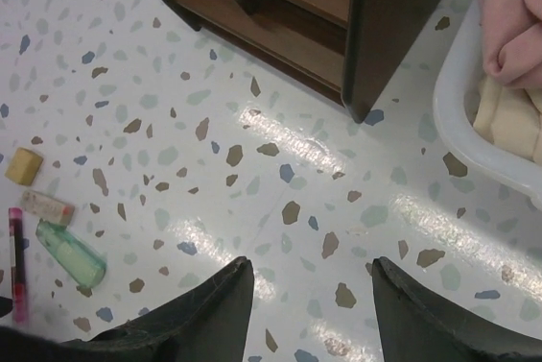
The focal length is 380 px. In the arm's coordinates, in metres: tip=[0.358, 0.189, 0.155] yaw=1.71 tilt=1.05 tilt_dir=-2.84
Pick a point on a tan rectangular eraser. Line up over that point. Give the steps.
Tan rectangular eraser: at (22, 170)
Where the gripper would land: (361, 270)
Gap right in the image ≈ -0.328 m
Gap up in the image ≈ 0.096 m
Image right, in the arm's axes = (cos(yaw), sin(yaw)) = (cos(1.71), sin(1.71)) = (-0.139, 0.990)
Image up, in the arm's axes = (-sin(yaw), cos(yaw)) = (-0.990, -0.139)
Move = gap right × image right + gap up × image up = -0.328 × (-0.139, 0.990) + 0.096 × (-0.990, -0.139) = (-0.049, -0.338) m
Target = tip + move = (0.358, 0.189) + (-0.049, -0.338) = (0.309, -0.149) m
Distance to move = √((-0.049)² + (-0.338)²) = 0.342 m
Lined up before moving (within 0.02 m)? 0.342 ≥ 0.02, so no
